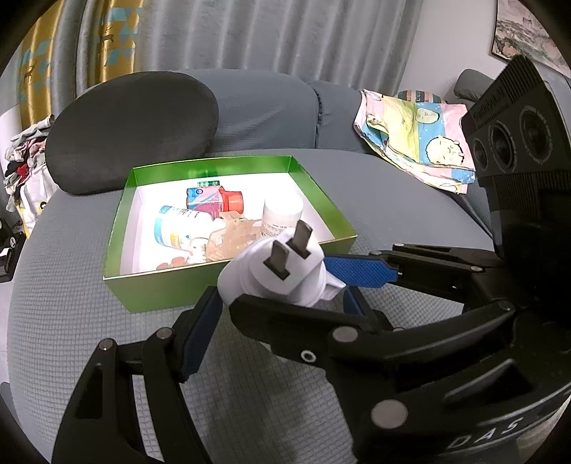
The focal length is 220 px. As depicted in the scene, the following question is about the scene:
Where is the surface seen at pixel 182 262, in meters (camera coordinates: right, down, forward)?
(-0.106, 0.028, 0.205)

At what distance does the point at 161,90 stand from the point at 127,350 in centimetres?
44.2

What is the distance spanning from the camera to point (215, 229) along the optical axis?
22.8 cm

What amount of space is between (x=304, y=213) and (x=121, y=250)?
0.248 m

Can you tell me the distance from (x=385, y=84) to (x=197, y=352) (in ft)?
5.053

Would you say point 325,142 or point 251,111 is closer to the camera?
point 251,111

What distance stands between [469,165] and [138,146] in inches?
37.53

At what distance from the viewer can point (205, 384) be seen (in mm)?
148

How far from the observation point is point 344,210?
15.22 inches

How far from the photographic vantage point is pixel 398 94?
0.867 m

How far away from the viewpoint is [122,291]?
0.149 m

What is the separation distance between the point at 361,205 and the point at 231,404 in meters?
0.391

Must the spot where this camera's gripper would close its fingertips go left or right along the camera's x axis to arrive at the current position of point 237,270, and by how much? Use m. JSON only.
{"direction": "left", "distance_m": 0.022}

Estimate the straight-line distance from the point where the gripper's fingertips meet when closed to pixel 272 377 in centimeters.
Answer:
10.0

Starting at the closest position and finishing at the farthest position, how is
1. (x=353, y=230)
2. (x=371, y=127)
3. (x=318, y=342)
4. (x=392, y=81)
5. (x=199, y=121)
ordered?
(x=318, y=342)
(x=353, y=230)
(x=199, y=121)
(x=371, y=127)
(x=392, y=81)

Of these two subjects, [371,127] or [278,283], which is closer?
[278,283]

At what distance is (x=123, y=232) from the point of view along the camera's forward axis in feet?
0.662

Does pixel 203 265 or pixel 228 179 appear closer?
pixel 203 265

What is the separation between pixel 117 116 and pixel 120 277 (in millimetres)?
321

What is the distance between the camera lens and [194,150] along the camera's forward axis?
1.071 ft

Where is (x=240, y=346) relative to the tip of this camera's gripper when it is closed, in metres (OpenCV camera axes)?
(-0.043, 0.069, 0.054)

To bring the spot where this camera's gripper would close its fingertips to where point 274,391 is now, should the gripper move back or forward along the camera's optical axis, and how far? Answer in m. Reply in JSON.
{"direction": "forward", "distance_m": 0.026}

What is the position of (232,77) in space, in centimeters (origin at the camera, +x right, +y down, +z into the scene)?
(-14.5, -42.0, 46.3)

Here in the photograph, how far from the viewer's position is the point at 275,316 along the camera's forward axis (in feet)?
0.234

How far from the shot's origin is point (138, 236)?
0.247 meters

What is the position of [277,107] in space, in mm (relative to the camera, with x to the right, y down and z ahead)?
(-25, -341, 520)

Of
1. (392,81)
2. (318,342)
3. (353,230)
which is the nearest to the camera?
(318,342)
